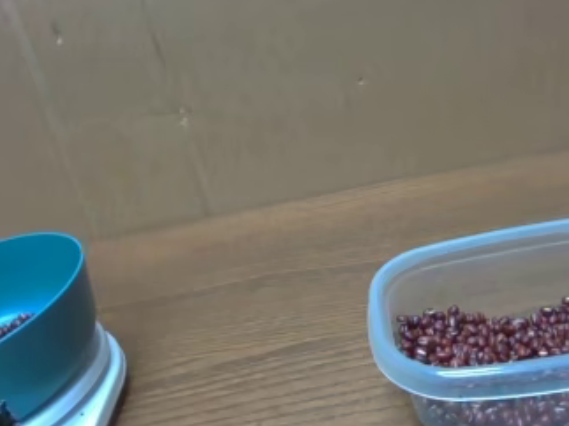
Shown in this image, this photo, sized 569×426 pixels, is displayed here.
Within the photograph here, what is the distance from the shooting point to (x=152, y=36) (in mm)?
579

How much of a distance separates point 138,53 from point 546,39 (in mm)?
403

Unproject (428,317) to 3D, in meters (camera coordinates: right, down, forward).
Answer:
(0.086, 0.063, 0.338)

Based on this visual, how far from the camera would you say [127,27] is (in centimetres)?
57.8

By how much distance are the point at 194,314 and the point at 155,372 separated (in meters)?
0.069

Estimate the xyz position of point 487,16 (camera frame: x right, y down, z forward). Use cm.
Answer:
(19.4, -18.7, 54.4)

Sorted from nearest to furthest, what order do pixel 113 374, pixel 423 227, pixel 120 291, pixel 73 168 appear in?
pixel 113 374 → pixel 423 227 → pixel 120 291 → pixel 73 168

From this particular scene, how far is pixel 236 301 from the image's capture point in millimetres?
476

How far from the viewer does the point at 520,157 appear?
0.592 meters

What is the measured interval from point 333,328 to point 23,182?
0.430m

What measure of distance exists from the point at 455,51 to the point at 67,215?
0.463 metres

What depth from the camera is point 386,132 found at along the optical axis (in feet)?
1.965

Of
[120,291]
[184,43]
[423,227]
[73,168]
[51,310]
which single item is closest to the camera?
[51,310]

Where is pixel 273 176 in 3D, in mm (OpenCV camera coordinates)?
(-11, -39, 631)

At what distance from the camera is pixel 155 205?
65.6cm

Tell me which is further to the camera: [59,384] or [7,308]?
[7,308]

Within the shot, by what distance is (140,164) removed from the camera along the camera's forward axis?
638 mm

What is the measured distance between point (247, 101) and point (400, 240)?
221mm

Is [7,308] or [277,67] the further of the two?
[277,67]

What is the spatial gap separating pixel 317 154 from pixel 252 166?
0.072 m

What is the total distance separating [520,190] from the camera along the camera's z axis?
0.530 m

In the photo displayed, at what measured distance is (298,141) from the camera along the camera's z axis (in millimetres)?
611
